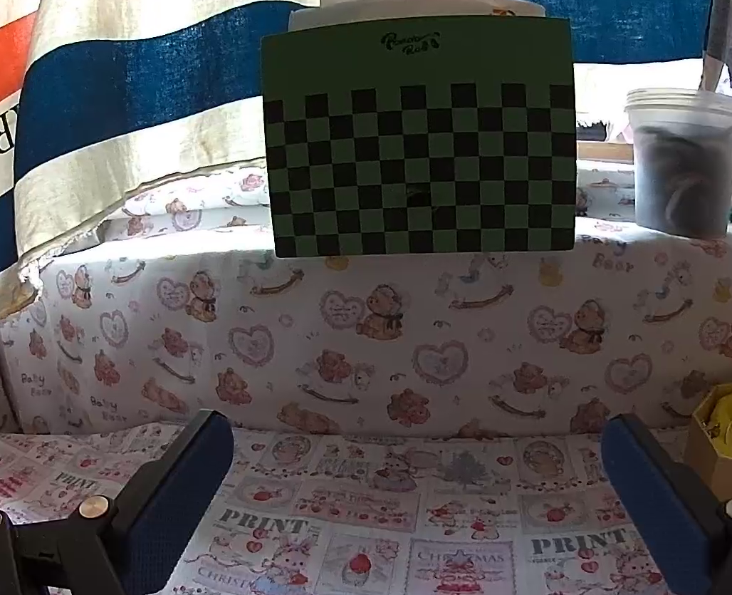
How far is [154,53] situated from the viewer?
23.4 centimetres

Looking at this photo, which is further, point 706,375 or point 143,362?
point 143,362

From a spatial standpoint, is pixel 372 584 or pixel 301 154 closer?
pixel 372 584

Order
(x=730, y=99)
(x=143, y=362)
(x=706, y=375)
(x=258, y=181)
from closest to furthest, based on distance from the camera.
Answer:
(x=730, y=99), (x=706, y=375), (x=143, y=362), (x=258, y=181)

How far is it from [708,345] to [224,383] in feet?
1.173

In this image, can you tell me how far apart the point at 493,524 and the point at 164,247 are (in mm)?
300

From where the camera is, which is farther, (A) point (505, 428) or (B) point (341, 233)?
(A) point (505, 428)

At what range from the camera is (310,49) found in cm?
20.8

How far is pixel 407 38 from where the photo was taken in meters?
0.198

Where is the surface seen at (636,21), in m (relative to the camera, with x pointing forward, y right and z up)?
(0.225, 0.192, 0.203)

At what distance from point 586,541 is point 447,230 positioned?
187 mm

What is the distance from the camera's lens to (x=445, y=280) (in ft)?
0.860

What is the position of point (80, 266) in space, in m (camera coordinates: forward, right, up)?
(0.319, -0.248, 0.024)

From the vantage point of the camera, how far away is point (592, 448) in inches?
10.07

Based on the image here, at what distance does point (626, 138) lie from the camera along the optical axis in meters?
0.361

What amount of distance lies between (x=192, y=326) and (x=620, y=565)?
314 mm

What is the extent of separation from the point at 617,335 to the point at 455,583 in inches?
7.22

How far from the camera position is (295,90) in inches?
8.59

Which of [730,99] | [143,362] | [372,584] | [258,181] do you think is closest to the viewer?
[372,584]

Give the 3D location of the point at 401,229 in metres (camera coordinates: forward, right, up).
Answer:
(0.235, 0.019, 0.037)

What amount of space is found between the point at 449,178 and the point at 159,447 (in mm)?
285

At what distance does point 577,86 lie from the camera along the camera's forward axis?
0.287 metres

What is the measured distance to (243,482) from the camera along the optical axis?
0.260m
